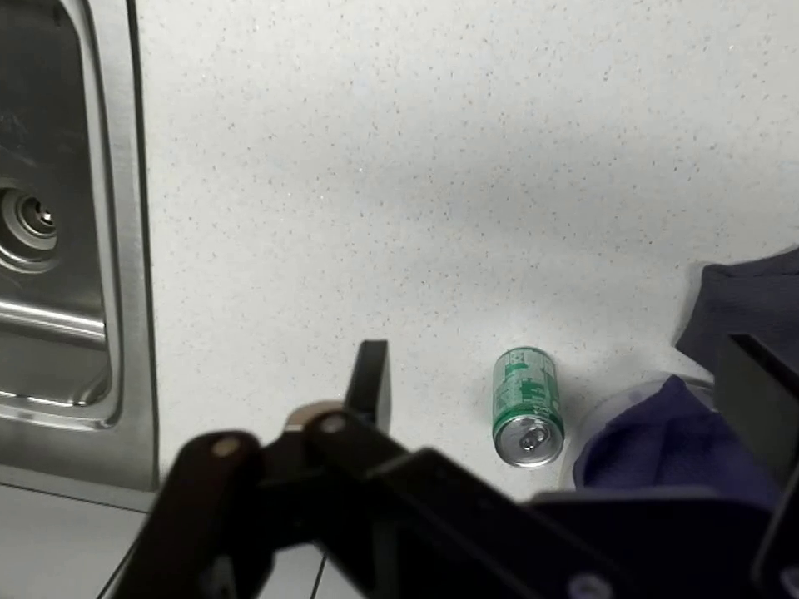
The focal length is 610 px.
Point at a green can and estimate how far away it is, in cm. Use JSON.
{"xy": [528, 423], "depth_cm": 47.0}
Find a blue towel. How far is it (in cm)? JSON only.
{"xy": [668, 443], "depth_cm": 51.2}
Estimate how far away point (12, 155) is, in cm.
55.9
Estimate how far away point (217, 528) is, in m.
0.089
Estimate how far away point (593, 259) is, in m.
0.508
